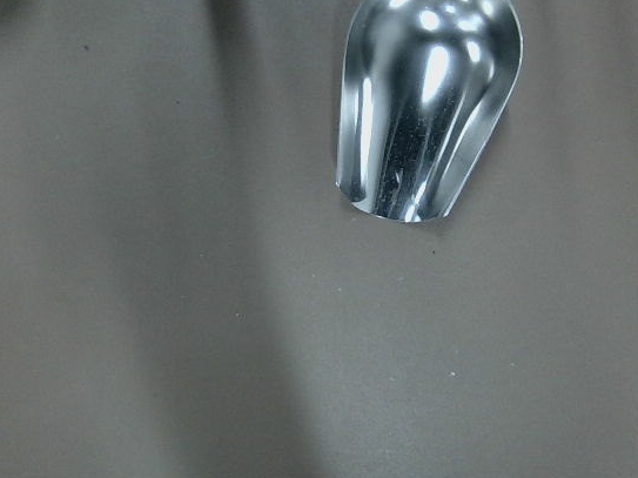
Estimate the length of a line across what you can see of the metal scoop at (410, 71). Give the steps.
Real span ≈ 9.6 cm
Edges: (344, 65), (515, 82)
Span in the image = sqrt((515 - 344)^2 + (82 - 65)^2) = 172 px
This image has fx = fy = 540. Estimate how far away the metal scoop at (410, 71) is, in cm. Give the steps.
Distance = focal length * real span / span in the image = 540 * 9.6 / 172 = 30.1 cm
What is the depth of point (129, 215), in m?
0.340
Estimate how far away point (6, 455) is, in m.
0.347
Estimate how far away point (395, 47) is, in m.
0.306
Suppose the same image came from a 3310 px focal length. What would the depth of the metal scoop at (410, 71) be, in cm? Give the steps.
Distance = focal length * real span / span in the image = 3310 * 9.6 / 172 = 184.7 cm
